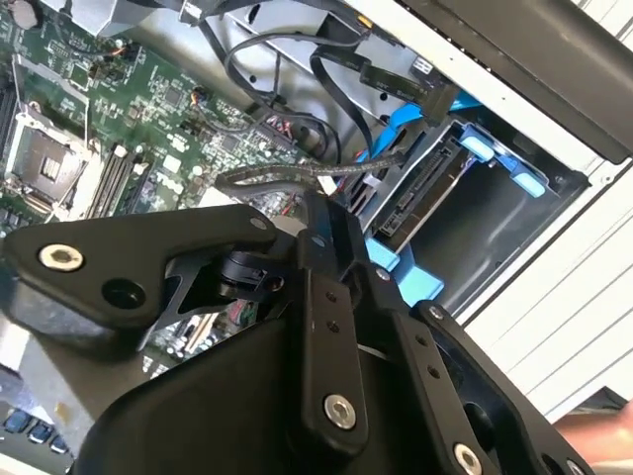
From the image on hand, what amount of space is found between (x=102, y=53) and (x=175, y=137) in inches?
3.26

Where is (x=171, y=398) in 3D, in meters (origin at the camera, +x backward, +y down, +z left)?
(-0.061, 0.026, 0.023)

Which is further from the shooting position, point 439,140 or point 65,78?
point 65,78

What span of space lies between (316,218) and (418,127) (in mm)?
111

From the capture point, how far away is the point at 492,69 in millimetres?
161

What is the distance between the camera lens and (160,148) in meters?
0.346

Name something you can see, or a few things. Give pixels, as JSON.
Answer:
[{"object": "dark wire", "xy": [263, 188]}]

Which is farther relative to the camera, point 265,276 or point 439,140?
point 439,140

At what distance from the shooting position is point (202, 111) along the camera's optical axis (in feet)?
1.077

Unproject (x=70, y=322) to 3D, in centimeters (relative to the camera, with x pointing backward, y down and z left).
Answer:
(-6.3, 1.4, 4.0)

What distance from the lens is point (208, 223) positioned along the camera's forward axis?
0.331 feet

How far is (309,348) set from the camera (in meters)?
0.074

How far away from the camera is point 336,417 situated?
64 millimetres

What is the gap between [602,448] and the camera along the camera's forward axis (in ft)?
1.832

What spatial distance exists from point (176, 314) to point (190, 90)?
27.5cm

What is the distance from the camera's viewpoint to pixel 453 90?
143mm

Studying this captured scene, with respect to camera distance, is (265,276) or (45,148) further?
(45,148)
